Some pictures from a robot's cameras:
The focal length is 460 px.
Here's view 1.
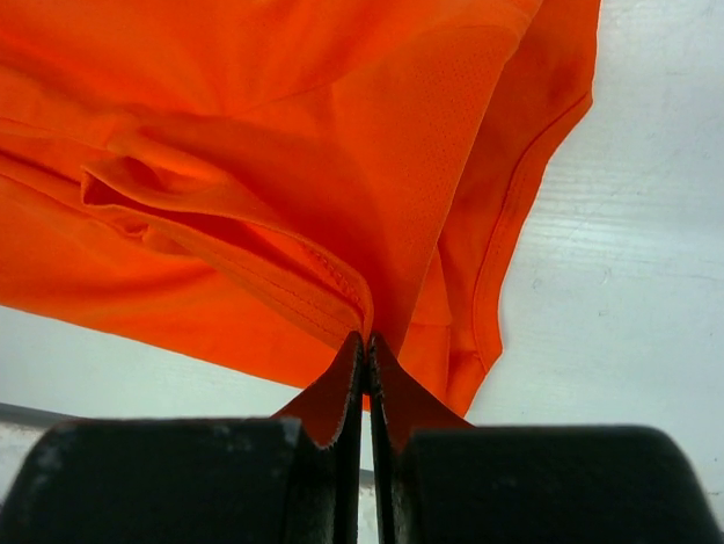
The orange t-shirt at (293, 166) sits 21 centimeters from the camera.
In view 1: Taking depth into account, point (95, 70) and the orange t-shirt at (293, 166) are 11 centimeters apart.
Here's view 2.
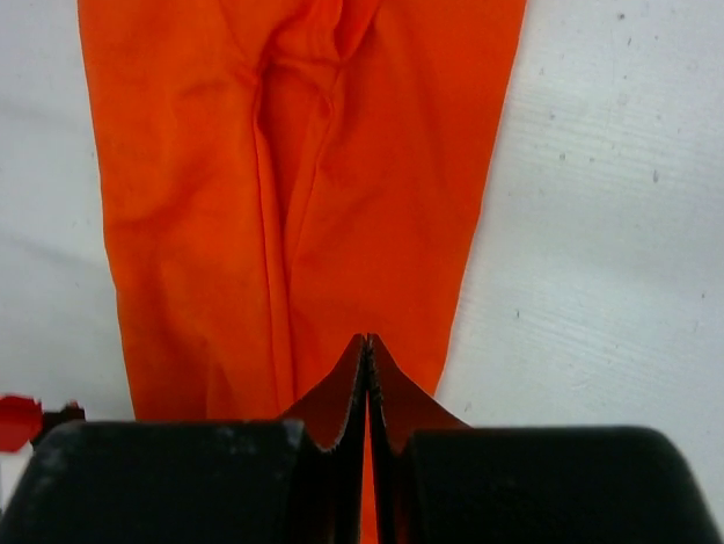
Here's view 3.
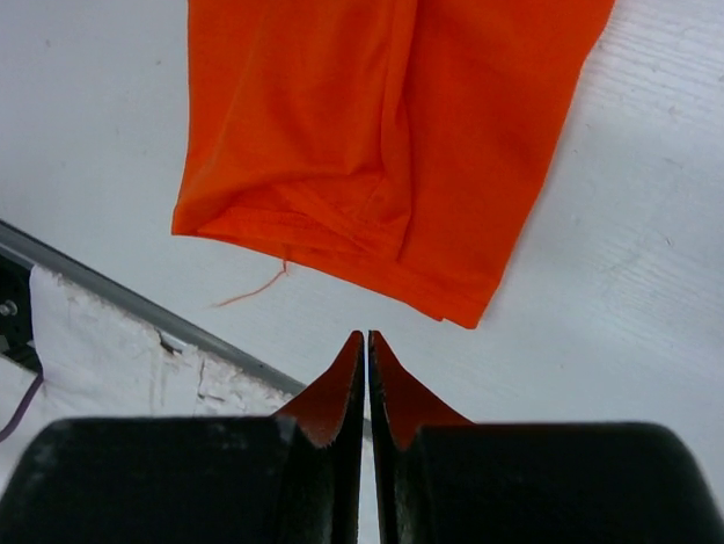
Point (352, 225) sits 25 centimeters from the camera.
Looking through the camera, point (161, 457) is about 3 centimeters away.
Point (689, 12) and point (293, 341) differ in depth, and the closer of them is point (689, 12).
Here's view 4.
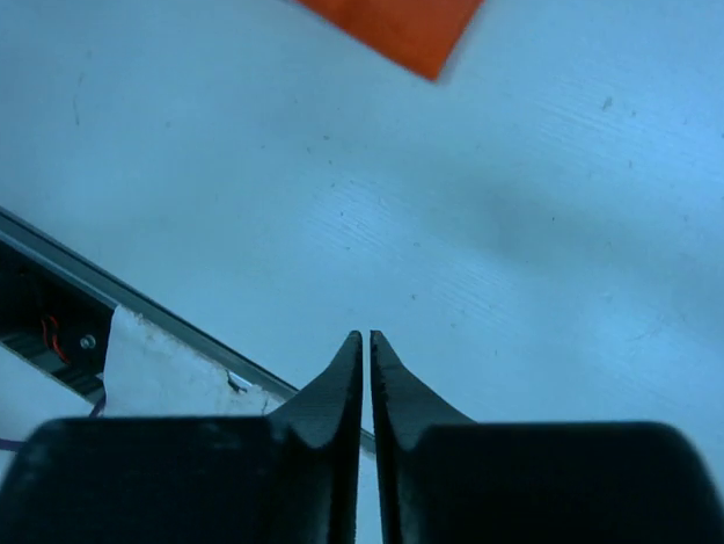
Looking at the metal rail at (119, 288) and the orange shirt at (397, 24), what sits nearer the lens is the orange shirt.
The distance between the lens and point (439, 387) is 32 centimeters.
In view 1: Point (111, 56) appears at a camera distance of 22 centimeters.
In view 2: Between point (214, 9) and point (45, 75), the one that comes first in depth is point (214, 9).
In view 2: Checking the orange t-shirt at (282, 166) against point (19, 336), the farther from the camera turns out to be point (19, 336).
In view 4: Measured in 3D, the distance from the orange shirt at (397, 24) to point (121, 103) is 23 centimeters.
